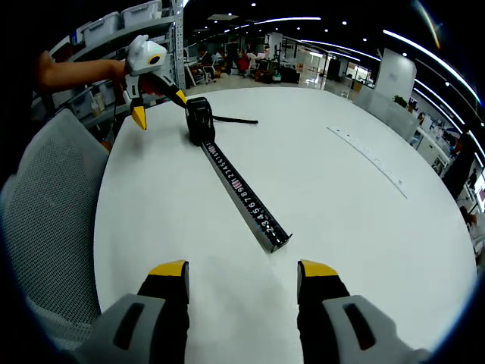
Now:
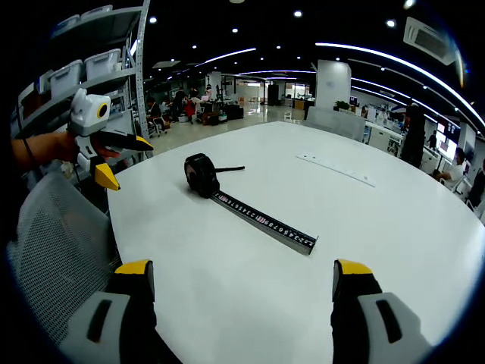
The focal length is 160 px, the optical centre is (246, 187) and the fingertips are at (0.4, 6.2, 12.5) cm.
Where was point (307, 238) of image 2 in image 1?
[277, 230]
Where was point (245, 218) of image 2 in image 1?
[221, 177]
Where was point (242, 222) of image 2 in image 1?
[218, 180]
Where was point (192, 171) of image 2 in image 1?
[187, 114]
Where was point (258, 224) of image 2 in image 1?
[230, 188]
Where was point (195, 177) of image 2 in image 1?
[191, 121]
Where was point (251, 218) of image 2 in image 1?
[227, 178]
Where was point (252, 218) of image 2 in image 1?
[228, 180]
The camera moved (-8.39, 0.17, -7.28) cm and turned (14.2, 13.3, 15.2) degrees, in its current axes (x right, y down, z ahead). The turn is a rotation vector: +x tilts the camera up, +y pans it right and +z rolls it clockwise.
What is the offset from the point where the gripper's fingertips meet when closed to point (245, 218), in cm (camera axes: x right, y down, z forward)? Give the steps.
Same point in image 1: (221, 177)
Lens distortion: small
Without the rotation = (221, 177) rotated by (-14.2, -13.3, -15.2) degrees = (184, 230)
Parallax in x = 184 - 245 = -61 px
Pixels from centre = 184 - 246 = -62 px
Depth = (focal length * move right - pixels from centre * move ahead) / parallax = (160 * (-8.39) - (-62) * (-7.28)) / (-61) = (-1342.4 - 451.36) / (-61) = -1793.76 / (-61) = 29.4 cm
Right of the camera ≈ 0.0 cm
Down from the camera ≈ 5.9 cm
Offset = (right, down, depth) - fingertips = (0.0, 5.9, 29.4) - (0.4, 6.2, 12.5) = (-0.4, -0.3, 16.9) cm
Would closing now pinch that exact spot? no
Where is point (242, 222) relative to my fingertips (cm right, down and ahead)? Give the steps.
Same point in image 1: (218, 180)
Lens distortion: small
Without the rotation = (218, 180) rotated by (-14.2, -13.3, -15.2) degrees = (181, 235)
Parallax in x = 181 - 242 = -61 px
Pixels from centre = 181 - 246 = -65 px
Depth = (focal length * move right - pixels from centre * move ahead) / parallax = (160 * (-8.39) - (-65) * (-7.28)) / (-61) = (-1342.4 - 473.2) / (-61) = -1815.6 / (-61) = 29.8 cm
Right of the camera ≈ -0.6 cm
Down from the camera ≈ 6.7 cm
Offset = (right, down, depth) - fingertips = (-0.6, 6.7, 29.8) - (0.4, 6.2, 12.5) = (-1.0, 0.5, 17.3) cm
Would closing now pinch that exact spot? no
